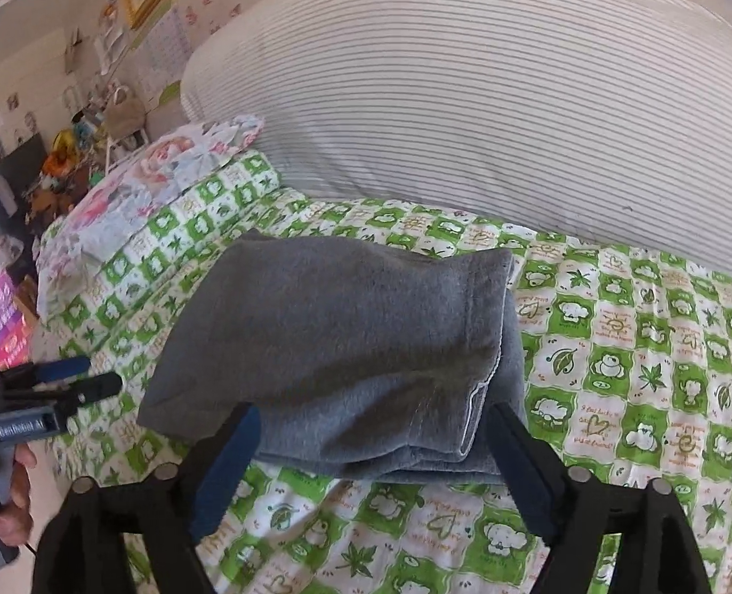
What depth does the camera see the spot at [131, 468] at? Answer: Looks like 24.5 centimetres.
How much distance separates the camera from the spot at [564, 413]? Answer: Estimated at 17.9 centimetres.
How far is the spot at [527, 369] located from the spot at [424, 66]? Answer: Close to 36.7 centimetres.
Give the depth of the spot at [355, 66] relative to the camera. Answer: Roughly 37.6 centimetres.
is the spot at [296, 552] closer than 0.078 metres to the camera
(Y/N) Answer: N.
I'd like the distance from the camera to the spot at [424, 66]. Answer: It's roughly 33.5 centimetres from the lens.
